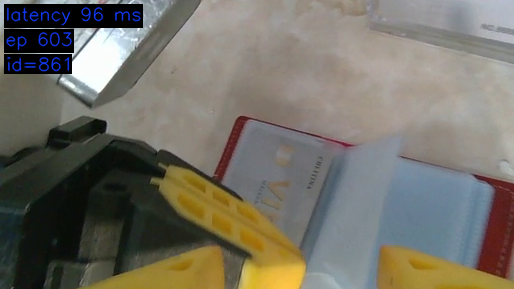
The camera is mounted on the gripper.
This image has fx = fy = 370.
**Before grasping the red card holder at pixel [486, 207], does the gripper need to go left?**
No

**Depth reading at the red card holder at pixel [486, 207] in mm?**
157 mm

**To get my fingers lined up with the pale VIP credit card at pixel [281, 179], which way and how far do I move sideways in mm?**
10 mm to the left

